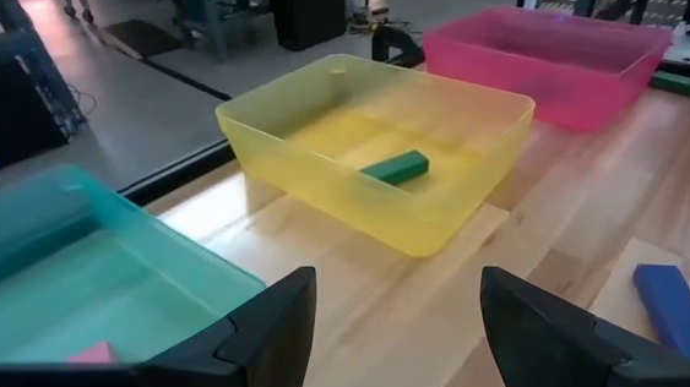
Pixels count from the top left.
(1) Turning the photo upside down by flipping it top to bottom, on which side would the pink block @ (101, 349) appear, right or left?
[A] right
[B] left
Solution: B
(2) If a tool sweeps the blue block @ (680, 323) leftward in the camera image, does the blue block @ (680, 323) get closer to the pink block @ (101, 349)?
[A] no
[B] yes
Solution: B
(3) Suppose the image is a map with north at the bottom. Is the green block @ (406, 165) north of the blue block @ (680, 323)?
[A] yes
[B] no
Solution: B
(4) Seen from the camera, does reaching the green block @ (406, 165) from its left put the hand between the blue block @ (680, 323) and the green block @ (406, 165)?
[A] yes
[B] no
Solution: B
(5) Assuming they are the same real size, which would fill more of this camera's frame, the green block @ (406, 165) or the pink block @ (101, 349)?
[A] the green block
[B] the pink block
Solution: B
